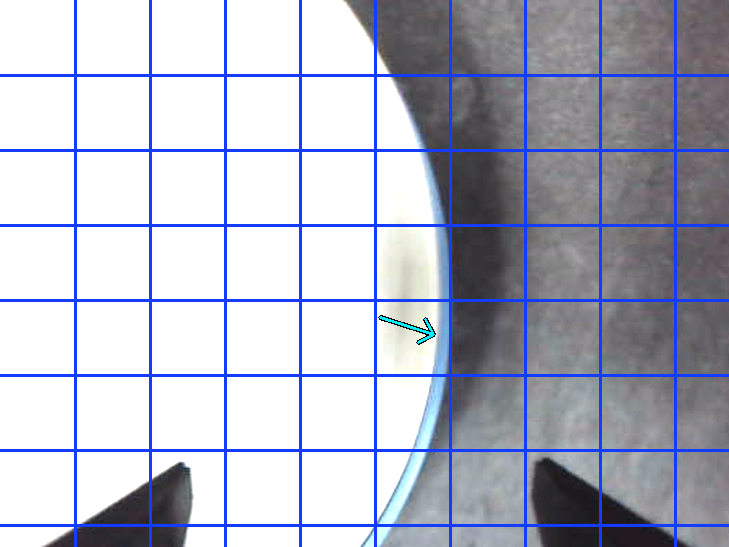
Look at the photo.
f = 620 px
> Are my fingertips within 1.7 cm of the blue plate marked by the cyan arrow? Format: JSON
{"value": false}
